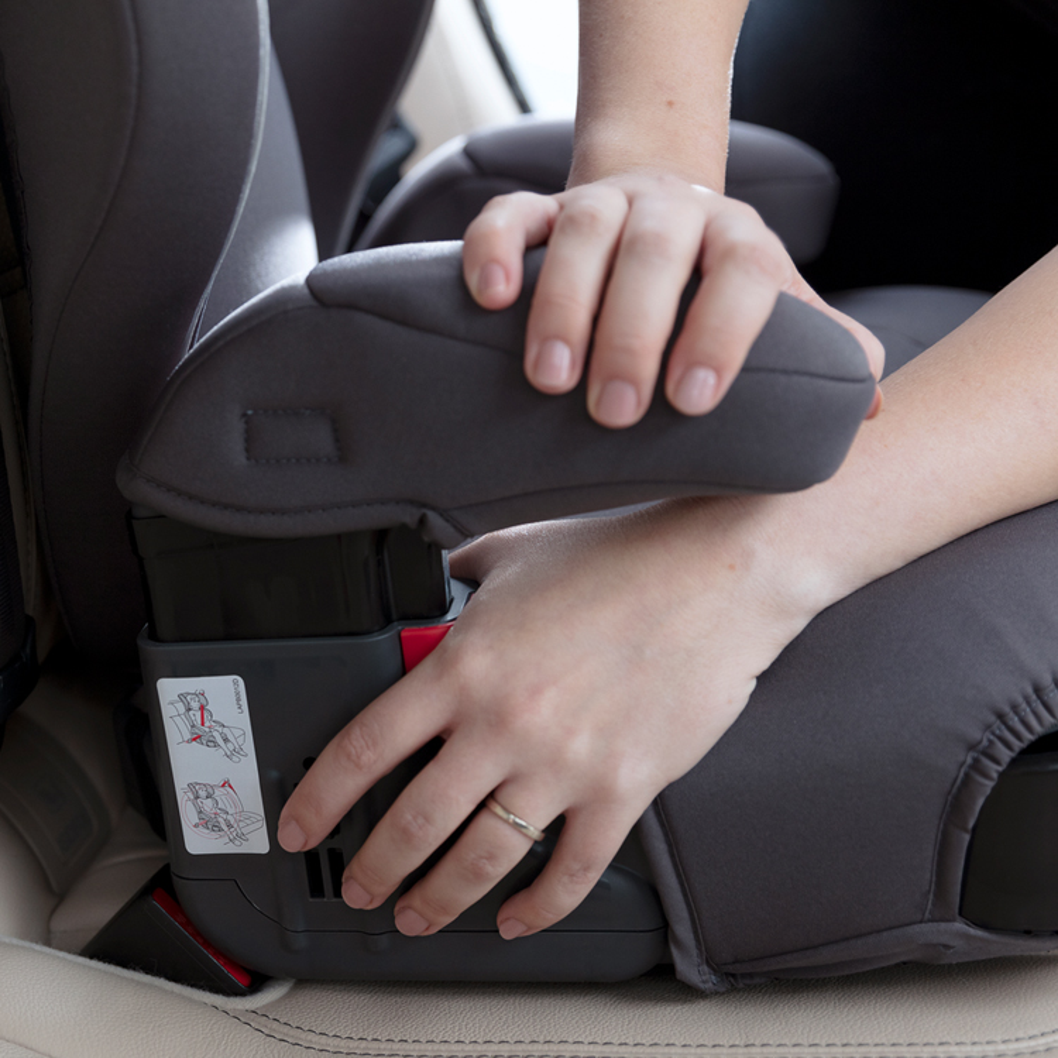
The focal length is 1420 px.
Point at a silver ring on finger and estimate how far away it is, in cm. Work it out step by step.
Location: (515, 820)
Edge pixels: (485, 800), (542, 840)
Size in pixels = √((542 - 485)² + (840 - 800)²) = 70 px
Actual size ≈ 2.0 cm
Depth = focal length × actual size / size in pixels = 1420 × 2.0 / 70 = 40.6 cm
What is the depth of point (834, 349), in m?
0.362
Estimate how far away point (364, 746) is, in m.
0.413
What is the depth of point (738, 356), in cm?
35.5
